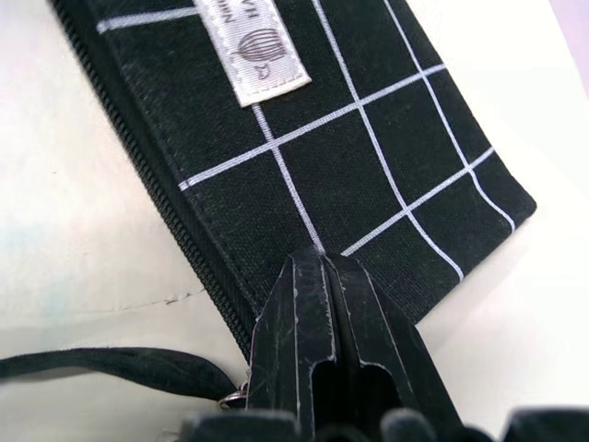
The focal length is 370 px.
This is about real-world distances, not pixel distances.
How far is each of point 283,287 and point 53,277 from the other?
0.059 meters

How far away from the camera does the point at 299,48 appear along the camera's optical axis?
115mm

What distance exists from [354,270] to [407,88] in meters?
0.087

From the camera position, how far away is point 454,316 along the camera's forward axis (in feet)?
0.474

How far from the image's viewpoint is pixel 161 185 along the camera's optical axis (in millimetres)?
92

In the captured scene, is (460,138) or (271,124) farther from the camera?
(460,138)

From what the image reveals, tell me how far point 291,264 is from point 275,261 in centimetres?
1.2

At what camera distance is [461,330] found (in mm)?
143

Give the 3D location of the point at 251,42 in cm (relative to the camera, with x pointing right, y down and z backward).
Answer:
(-1.3, -5.3, -10.7)

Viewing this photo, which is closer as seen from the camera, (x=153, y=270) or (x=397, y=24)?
(x=153, y=270)

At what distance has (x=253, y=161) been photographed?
0.331ft

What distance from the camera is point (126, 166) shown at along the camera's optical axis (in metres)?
0.099

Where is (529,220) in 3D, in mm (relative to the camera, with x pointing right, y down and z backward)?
(114, 0, -176)

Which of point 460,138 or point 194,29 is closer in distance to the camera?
point 194,29

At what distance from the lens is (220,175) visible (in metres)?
0.095

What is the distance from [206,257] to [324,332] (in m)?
0.041

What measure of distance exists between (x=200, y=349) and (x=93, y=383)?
0.087 feet

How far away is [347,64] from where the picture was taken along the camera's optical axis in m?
0.123

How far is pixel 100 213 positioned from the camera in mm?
98

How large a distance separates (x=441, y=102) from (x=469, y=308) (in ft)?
0.275

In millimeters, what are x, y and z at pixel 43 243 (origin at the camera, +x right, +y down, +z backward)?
(-63, 6, -90)
